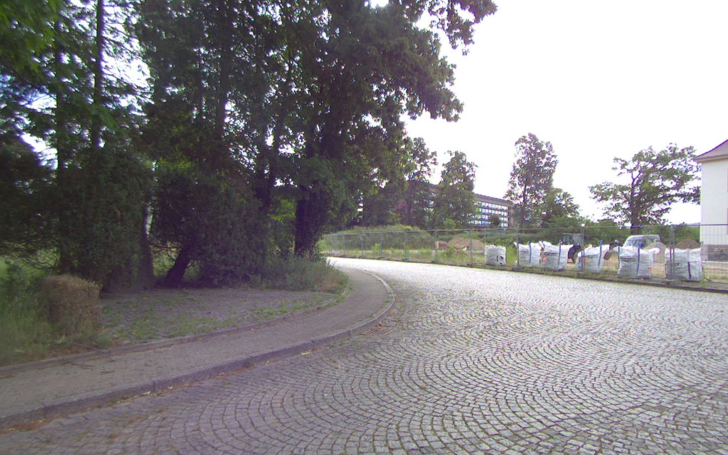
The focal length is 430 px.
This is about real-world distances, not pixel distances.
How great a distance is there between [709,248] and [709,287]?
38287mm

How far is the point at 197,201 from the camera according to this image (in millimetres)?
11595

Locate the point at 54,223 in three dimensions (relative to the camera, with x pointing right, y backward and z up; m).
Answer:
(-6.21, -8.63, 0.06)

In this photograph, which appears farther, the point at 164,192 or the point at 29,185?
the point at 164,192

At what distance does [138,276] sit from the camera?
1184cm

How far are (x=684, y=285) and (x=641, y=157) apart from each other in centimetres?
7804

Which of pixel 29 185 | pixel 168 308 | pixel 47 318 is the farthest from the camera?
pixel 29 185

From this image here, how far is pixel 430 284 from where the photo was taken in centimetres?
1464

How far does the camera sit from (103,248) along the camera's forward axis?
30.0ft

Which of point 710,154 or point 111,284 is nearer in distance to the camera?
point 111,284

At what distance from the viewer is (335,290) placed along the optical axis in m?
12.0

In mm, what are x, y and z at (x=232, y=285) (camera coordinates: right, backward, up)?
(-3777, -12383, -1596)

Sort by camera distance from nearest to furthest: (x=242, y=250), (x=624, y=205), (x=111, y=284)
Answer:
(x=111, y=284) < (x=242, y=250) < (x=624, y=205)

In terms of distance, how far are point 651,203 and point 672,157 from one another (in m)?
8.19

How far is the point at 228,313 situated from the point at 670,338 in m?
7.33

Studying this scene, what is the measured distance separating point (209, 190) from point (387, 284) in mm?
6249

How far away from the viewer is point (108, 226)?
9.28 m

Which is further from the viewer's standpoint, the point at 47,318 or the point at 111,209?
the point at 111,209

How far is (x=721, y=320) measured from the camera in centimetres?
805

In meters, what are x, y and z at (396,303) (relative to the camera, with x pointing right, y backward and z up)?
(0.79, -10.67, -1.80)

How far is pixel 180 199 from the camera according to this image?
1176 centimetres

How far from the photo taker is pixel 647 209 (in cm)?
7604

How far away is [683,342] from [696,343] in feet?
0.49
